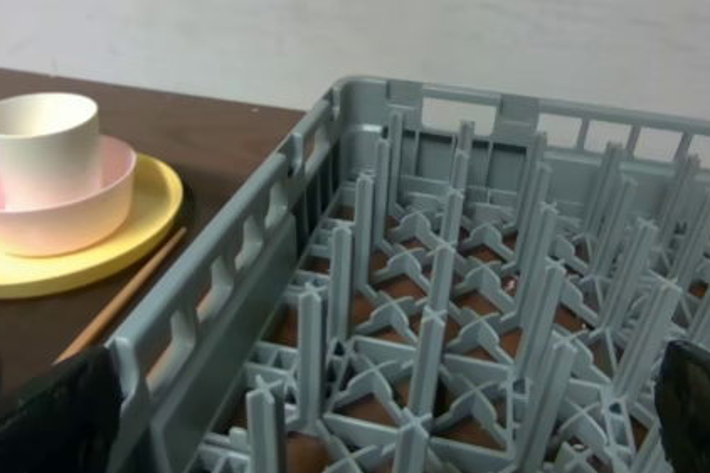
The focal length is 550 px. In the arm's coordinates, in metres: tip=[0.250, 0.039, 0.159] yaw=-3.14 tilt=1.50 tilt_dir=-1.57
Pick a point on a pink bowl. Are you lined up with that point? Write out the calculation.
Pink bowl: pixel (54, 229)
Going straight down, the gripper lands: below the picture
Gap right in the picture ≈ -0.210 m
Gap up in the picture ≈ 0.234 m
Picture right, in the arm's axes = (cos(yaw), sin(yaw)) = (cos(-3.14), sin(-3.14)) = (-1.000, -0.002)
Picture up, in the arm's axes = (-sin(yaw), cos(yaw)) = (0.002, -1.000)
Move = gap right · picture right + gap up · picture up = -0.210 · (-1.000, -0.002) + 0.234 · (0.002, -1.000) = (0.210, -0.234) m
New position = tip + move = (0.250, 0.039) + (0.210, -0.234) = (0.460, -0.195) m
Length of the move = √(0.210² + (-0.234)²) = 0.314 m
Lined up (within 0.02 m)? 0.314 ≥ 0.02, so no
